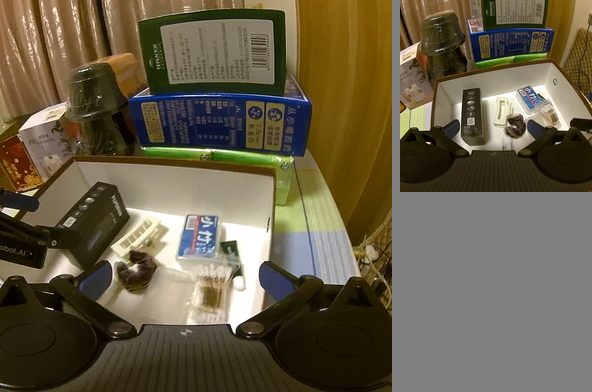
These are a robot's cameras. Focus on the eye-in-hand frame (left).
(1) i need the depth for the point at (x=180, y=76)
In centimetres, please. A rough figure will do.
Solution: About 29 cm.
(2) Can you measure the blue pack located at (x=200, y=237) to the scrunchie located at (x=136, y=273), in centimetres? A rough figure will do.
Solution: Around 10 cm.
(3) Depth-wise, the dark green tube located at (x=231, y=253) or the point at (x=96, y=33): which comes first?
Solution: The dark green tube located at (x=231, y=253) is closest.
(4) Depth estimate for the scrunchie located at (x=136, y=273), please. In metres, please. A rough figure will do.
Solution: Estimated at 0.28 m.
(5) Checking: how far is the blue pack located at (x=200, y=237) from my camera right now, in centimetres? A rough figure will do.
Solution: Roughly 31 cm.
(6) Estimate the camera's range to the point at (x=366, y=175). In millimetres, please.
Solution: 574 mm, roughly.
